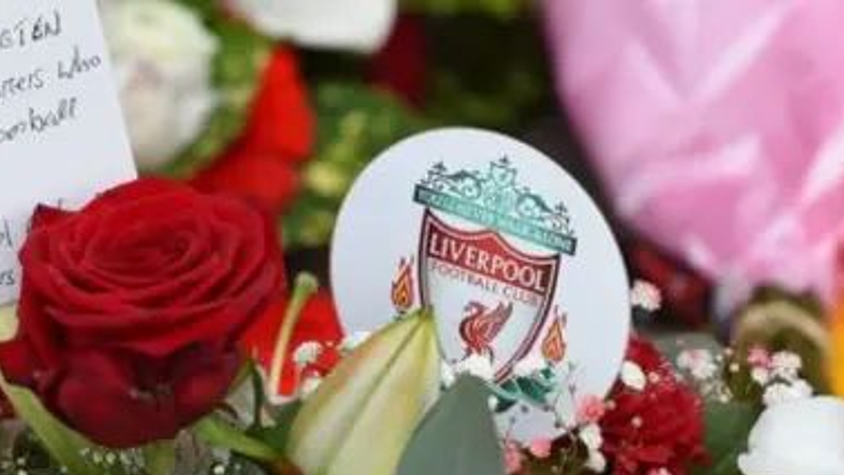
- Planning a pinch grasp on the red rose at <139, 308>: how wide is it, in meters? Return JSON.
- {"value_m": 0.060}
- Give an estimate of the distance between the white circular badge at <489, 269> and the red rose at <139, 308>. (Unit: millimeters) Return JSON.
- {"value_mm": 101}
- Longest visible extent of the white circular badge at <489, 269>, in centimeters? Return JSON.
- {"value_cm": 7.6}
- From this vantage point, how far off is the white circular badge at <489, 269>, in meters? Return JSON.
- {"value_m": 0.592}
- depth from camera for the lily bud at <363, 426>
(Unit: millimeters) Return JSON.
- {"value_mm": 551}
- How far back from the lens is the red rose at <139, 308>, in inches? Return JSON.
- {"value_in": 21.0}
